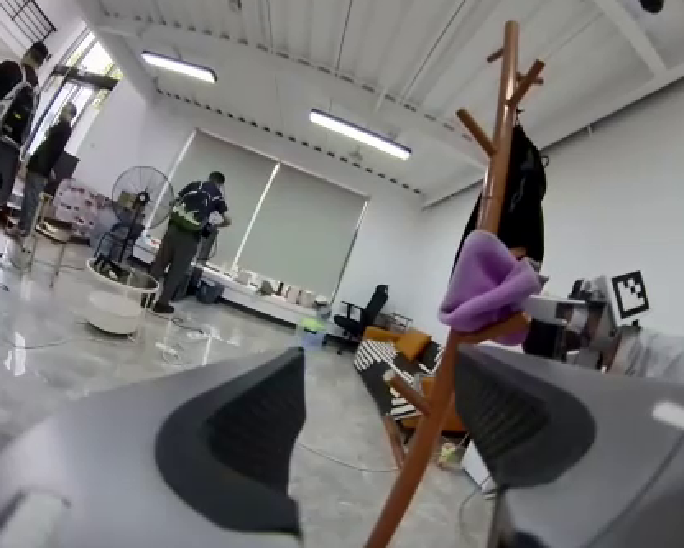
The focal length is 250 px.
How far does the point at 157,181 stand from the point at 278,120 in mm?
2214

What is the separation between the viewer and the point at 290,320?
3915 millimetres

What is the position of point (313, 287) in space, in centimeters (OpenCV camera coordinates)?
(-47.3, 22.0, 414.4)

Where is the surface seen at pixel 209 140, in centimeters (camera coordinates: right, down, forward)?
(-240.0, -221.9, 377.6)

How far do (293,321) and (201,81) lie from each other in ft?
12.773

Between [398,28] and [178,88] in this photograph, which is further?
[178,88]

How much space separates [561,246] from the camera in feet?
4.646

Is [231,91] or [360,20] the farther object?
[231,91]

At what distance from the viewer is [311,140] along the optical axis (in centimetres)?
365.7

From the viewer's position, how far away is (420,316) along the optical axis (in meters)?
3.328

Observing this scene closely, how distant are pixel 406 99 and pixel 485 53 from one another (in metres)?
0.929

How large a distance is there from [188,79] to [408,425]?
501.7 cm

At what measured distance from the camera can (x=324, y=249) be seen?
4.135 meters

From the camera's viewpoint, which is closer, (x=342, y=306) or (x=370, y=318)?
(x=370, y=318)

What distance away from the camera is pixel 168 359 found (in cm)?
169.7

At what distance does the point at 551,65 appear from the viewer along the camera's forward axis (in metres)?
0.971

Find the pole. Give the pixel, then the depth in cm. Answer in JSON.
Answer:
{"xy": [431, 423], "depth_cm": 29.7}

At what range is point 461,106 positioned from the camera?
1.799 meters
